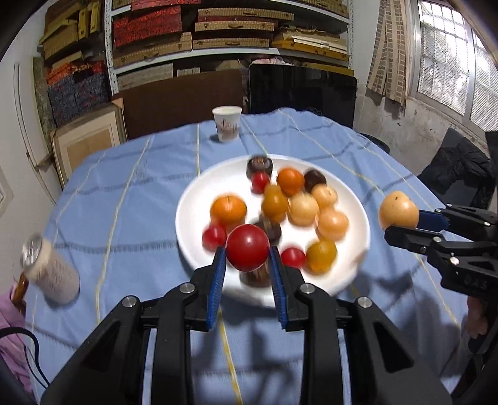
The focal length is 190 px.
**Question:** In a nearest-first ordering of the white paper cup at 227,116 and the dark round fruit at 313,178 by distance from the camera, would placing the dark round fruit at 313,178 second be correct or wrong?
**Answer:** wrong

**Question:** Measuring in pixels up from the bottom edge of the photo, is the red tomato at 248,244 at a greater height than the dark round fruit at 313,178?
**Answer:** no

